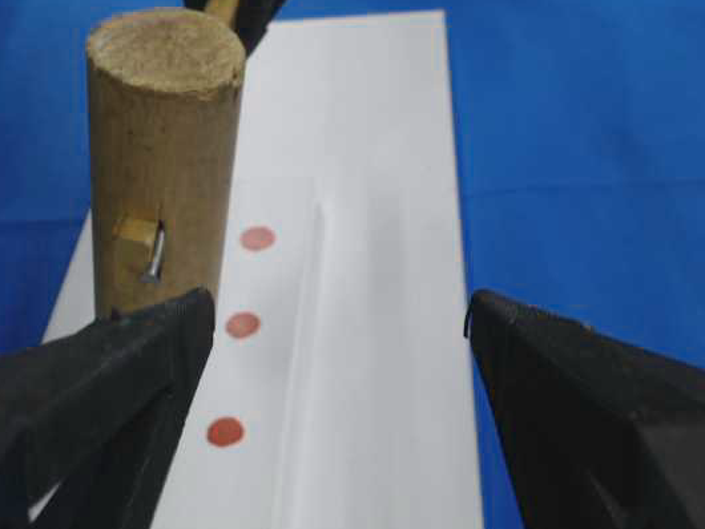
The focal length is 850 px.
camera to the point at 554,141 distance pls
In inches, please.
I'd say 20.3 inches.
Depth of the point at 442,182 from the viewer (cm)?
The point at 442,182 sits about 49.1 centimetres away.
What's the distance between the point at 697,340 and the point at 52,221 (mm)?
roughly 362 millimetres
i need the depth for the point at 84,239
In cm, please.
48.4 centimetres.
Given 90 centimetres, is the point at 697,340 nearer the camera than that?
yes
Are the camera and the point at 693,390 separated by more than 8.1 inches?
no
